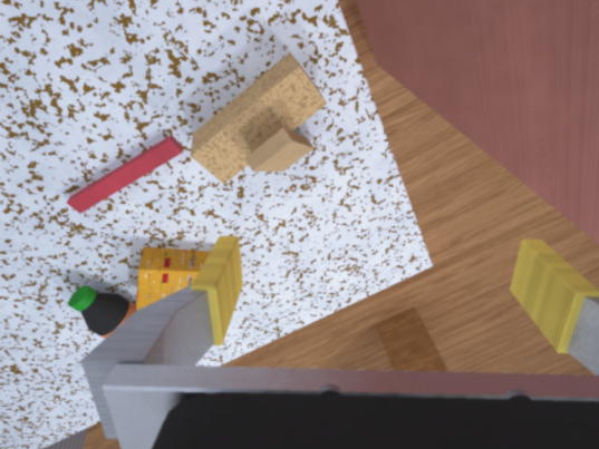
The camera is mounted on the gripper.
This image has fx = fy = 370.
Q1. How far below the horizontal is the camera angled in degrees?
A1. 49 deg

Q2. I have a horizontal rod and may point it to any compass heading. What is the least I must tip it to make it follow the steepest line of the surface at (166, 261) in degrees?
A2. 90 deg

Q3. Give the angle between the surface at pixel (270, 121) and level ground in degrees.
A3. 0 deg

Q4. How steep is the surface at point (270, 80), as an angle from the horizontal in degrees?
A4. 90 deg

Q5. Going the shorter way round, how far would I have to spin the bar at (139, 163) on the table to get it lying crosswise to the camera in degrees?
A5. 29 deg

